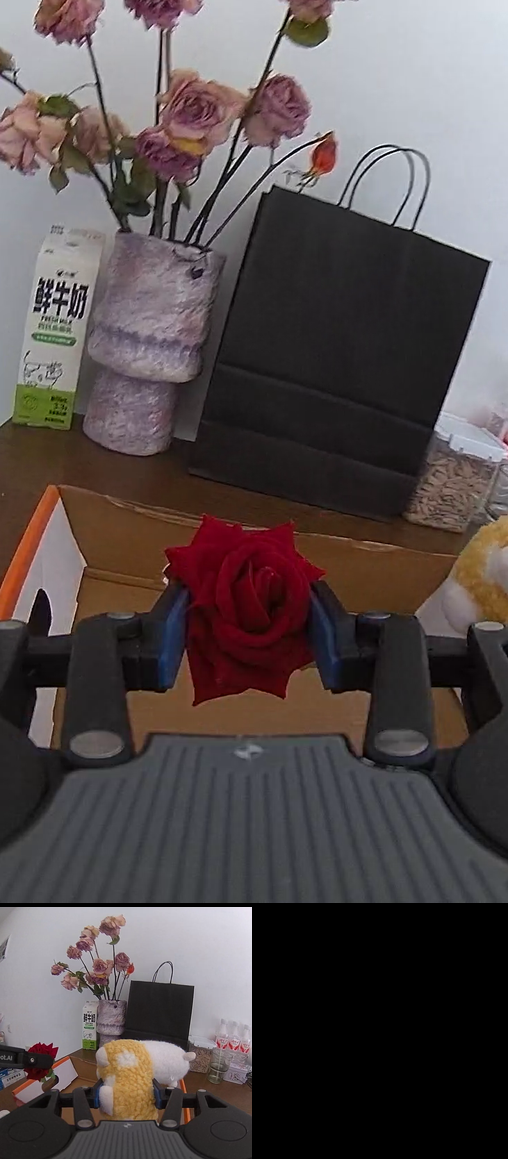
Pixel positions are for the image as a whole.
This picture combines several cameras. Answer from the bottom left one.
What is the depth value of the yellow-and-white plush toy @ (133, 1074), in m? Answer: ~0.119 meters
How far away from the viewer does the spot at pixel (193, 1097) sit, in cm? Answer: ~8.2 centimeters
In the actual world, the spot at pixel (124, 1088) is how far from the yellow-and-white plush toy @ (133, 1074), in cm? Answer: ~1.6 centimeters
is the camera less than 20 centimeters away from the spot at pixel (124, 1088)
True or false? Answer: True
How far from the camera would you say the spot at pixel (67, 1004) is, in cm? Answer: ~82.7 centimeters
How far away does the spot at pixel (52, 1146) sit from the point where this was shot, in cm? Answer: ~3.4 centimeters
